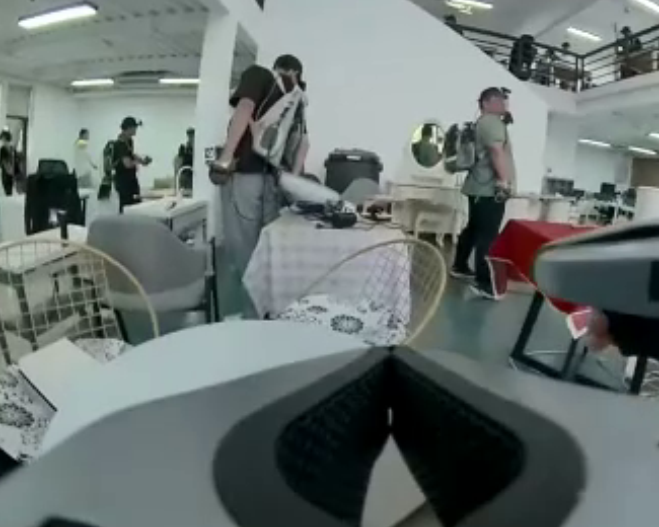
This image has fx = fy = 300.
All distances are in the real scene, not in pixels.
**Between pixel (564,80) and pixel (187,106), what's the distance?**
7.39 m

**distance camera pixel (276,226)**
1.41 m

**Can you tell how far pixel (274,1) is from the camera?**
2.99 m

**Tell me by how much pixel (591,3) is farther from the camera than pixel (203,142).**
0.86 m

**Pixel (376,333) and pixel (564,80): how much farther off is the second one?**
3.28 m

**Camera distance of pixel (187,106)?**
5.07 m

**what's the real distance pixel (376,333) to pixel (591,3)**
8.44 m

